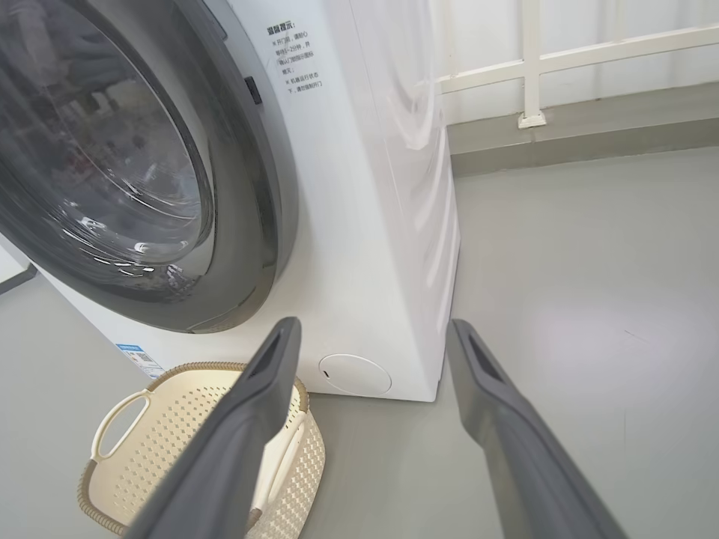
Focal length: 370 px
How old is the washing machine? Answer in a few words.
Can't tell from the photo.
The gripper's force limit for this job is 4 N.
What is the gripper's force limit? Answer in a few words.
4 N
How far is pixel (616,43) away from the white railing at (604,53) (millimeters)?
Close to 34 mm.
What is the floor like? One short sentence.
The floor is smooth and grey.
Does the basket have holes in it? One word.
Yes
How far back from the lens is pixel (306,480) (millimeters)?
The depth is 431 mm.
